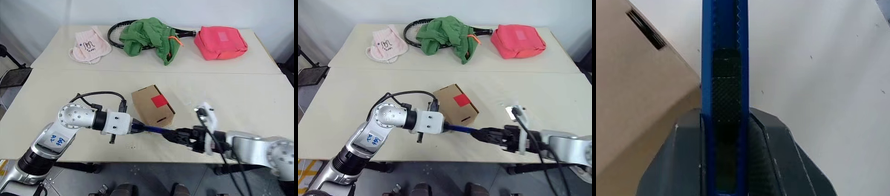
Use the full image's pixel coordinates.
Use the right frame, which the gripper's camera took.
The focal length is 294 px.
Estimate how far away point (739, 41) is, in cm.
9.2
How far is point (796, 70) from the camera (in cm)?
17.9
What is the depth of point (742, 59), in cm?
9.1
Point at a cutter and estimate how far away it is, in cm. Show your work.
Pixel: (724, 62)
Opposite edges: (701, 76), (748, 76)
Size in the image = 748 − 701 = 47 px
Physical size ≈ 1.5 cm
Distance = focal length × physical size ÷ size in the image = 294 × 1.5 ÷ 47 = 9.4 cm
